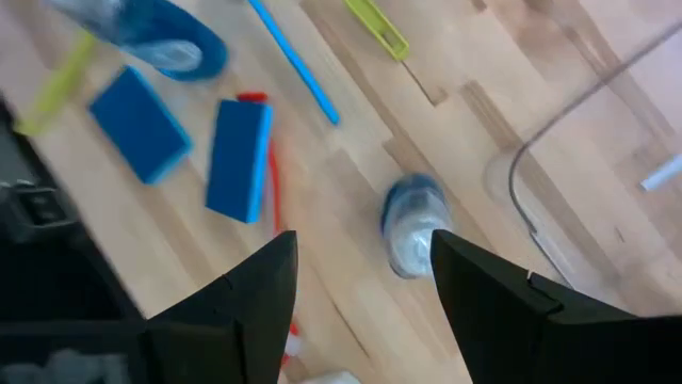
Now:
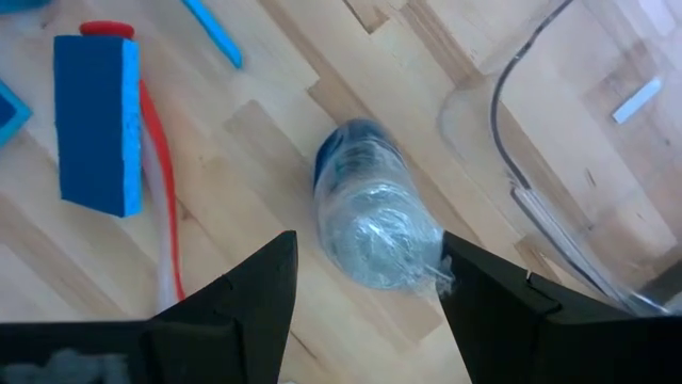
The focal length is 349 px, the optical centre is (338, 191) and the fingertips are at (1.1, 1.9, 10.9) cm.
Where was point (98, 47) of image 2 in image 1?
[247, 109]
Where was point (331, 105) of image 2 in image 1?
[400, 156]
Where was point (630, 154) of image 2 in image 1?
[658, 218]
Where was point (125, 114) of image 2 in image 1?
[257, 155]
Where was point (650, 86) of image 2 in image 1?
[675, 163]
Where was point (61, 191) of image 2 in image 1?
[206, 201]
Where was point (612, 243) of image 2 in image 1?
[640, 294]
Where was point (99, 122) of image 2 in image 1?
[241, 158]
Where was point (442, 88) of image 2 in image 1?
[489, 150]
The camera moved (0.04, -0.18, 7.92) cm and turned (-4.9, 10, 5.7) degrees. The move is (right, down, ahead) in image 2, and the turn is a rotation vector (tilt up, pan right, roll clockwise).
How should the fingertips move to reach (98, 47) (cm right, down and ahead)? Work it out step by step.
Match in image 1: (247, 109)
Lens distortion: small
With the camera's turn undone = (247, 109) rotated by (4.9, -10, -5.7) degrees = (165, 84)
Disparity in x = 165 − 98 = 67 px
Pixels from centre = 165 − 338 = -173 px
Depth = (focal length × move right − pixels from centre × move ahead) ÷ disparity = (349 × 0.04 − (-173) × 7.92) ÷ 67 = (13.96 − (-1370.16)) ÷ 67 = 1384.12 ÷ 67 = 20.7 cm
Right of the camera ≈ -14.5 cm
Down from the camera ≈ -8.6 cm
From the fingertips = (right, down, depth) − fingertips = (-14.5, -8.6, 20.7) − (1.1, 1.9, 10.9) = (-15.6, -10.5, 9.8) cm
Between the fingers? no
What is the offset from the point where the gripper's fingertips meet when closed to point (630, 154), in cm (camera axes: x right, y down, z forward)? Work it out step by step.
Match in image 1: (658, 218)
Lens distortion: small
With the camera's turn undone = (658, 218) rotated by (4.9, -10, -5.7) degrees = (560, 161)
Disparity in x = 560 − 630 = -70 px
Pixels from centre = 560 − 338 = 222 px
Depth = (focal length × move right − pixels from centre × move ahead) ÷ disparity = (349 × 0.04 − 222 × 7.92) ÷ (-70) = (13.96 − 1758.24) ÷ (-70) = -1744.28 ÷ (-70) = 24.9 cm
Right of the camera ≈ 21.1 cm
Down from the camera ≈ -2.7 cm
From the fingertips = (right, down, depth) − fingertips = (21.1, -2.7, 24.9) − (1.1, 1.9, 10.9) = (20.0, -4.6, 14.0) cm
Between the fingers? no
